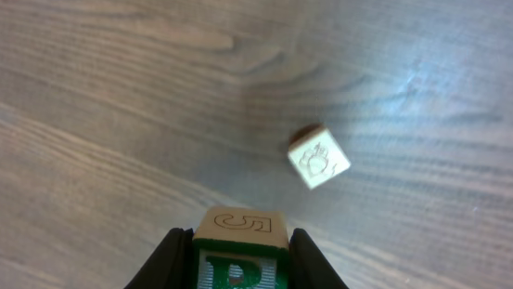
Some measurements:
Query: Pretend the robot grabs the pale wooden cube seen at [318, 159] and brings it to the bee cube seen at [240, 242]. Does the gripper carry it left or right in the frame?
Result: left
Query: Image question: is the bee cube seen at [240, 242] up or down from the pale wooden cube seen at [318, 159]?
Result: down
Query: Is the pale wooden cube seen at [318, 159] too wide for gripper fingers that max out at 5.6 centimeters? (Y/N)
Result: N
